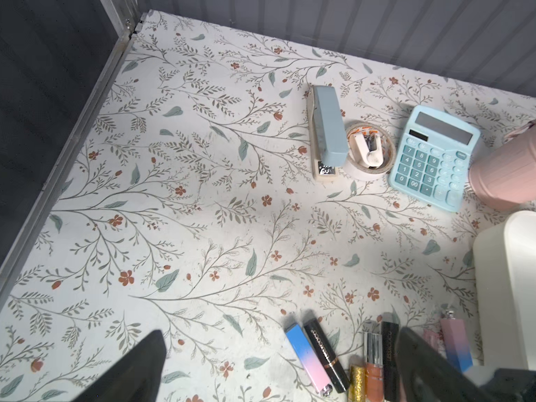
[request] Poking the light blue calculator so it drifts toward the gloss tube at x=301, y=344: left or right side, as the camera sees it?
[reply] right
[request] When the gripper slides sideways to push the light blue calculator, which side of the gripper leads, right or left, from the camera's view?
[reply] right
[request] If the picture were mirrored top-to-bottom, would the gloss tube then sit nearer the top edge than the light blue calculator?
[reply] yes
[request] Which of the light blue calculator or the gloss tube has the larger y coordinate if y increases upward in the image?
[reply] the light blue calculator
